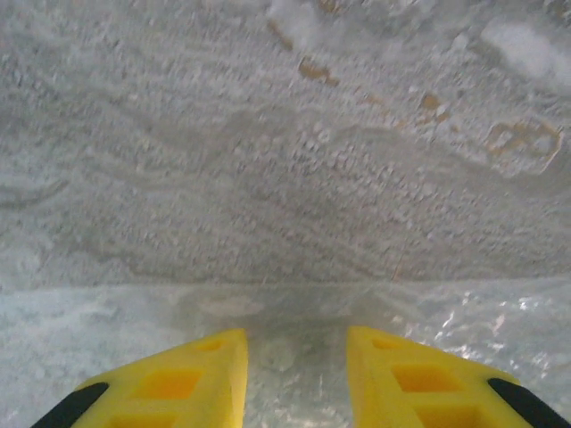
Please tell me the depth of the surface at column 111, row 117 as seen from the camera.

9.9 cm.

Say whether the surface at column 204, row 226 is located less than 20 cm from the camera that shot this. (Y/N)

Y.

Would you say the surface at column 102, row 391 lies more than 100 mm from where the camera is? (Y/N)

N.

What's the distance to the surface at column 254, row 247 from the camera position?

10.1 cm.

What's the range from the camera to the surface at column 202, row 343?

8.0 cm.

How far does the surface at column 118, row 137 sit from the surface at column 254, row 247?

5.0 cm.

